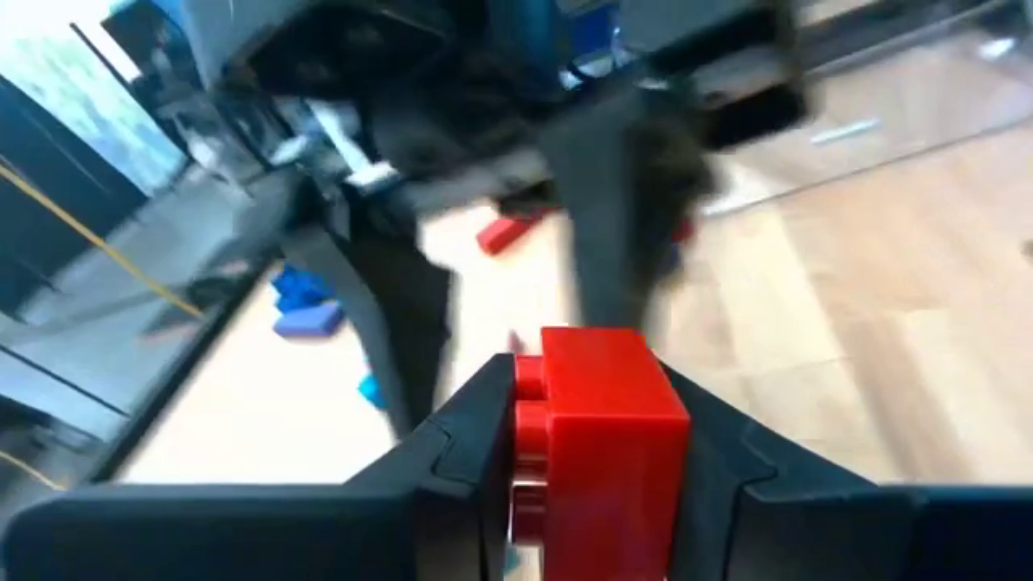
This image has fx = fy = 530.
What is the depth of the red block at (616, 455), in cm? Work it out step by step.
Physical size ≈ 2.4 cm
Edge pixels: (515, 453), (684, 457)
Size in the image = √((684 - 515)² + (457 - 453)²) = 169 px
Distance = focal length × physical size / size in the image = 530 × 2.4 / 169 = 7.5 cm
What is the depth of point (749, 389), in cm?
25.8
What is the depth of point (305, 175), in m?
0.176
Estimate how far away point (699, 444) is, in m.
0.070
